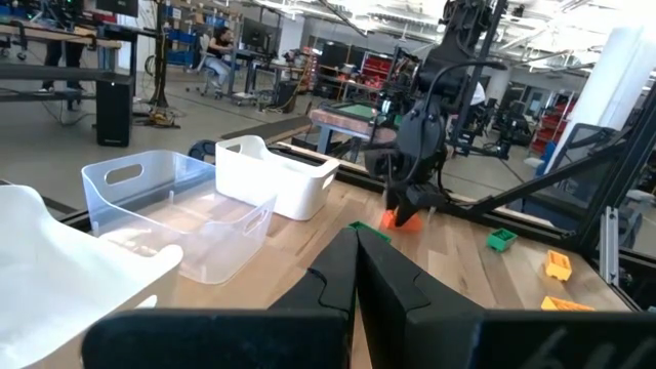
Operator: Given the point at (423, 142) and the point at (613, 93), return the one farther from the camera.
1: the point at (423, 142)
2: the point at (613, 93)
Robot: 2
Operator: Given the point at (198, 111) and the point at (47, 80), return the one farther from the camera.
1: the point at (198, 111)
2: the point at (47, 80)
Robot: 1
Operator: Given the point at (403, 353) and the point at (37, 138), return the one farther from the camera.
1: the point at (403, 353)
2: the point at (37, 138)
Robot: 2
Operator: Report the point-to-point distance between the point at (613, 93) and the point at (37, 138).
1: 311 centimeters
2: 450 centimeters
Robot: 2
